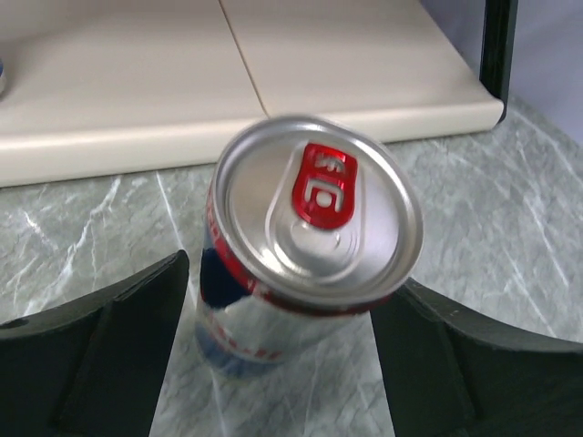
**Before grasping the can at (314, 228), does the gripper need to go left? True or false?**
false

